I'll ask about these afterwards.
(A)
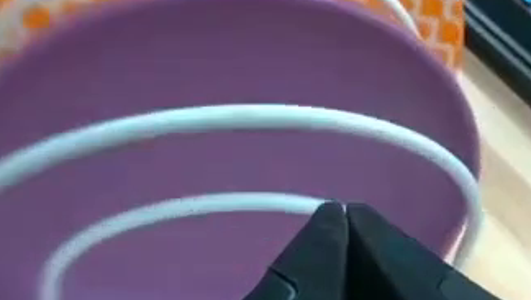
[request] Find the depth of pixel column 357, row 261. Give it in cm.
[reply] 8.6 centimetres
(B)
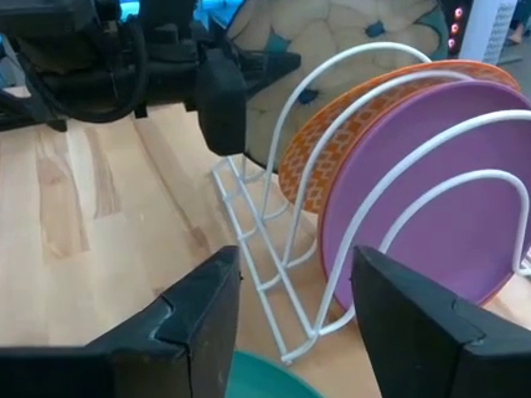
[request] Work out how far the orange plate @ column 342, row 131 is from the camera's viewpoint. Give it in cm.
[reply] 27.0 centimetres
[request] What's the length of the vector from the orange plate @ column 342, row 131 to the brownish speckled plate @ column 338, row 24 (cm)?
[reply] 12.7 centimetres
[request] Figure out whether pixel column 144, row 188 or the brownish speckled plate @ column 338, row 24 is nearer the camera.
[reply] the brownish speckled plate @ column 338, row 24
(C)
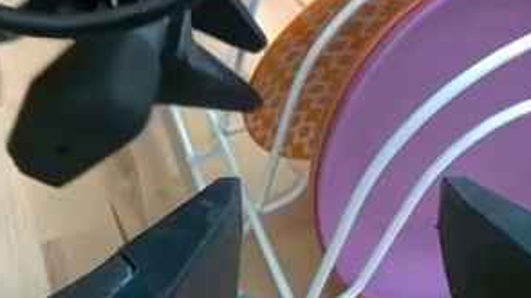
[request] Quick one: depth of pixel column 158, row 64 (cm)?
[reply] 21.3 centimetres
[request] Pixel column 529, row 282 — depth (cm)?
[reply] 7.3 centimetres
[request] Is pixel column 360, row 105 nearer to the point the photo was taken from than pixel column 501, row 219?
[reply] no
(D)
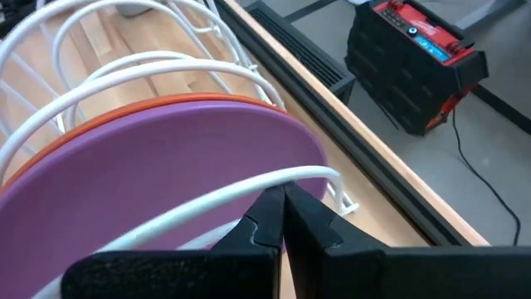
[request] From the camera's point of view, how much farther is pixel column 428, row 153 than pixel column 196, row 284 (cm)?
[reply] 113.0 centimetres
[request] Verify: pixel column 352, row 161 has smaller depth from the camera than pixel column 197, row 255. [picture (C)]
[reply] no
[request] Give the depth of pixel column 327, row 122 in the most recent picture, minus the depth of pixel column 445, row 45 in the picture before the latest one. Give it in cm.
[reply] 3.9 centimetres
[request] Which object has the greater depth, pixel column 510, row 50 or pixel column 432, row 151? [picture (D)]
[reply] pixel column 510, row 50
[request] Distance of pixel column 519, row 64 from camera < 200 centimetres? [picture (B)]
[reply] no
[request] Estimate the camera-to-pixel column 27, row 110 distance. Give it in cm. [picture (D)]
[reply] 36.4 centimetres
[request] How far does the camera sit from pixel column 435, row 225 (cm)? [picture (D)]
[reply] 23.4 centimetres
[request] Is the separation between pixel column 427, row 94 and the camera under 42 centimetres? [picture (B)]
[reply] yes
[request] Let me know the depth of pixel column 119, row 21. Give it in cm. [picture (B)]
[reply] 28.9 centimetres
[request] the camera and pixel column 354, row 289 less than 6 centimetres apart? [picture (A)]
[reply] no
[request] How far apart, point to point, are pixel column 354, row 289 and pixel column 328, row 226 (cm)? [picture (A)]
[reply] 1.1 centimetres
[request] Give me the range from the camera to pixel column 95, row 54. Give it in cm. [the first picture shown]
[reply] 12.2 centimetres
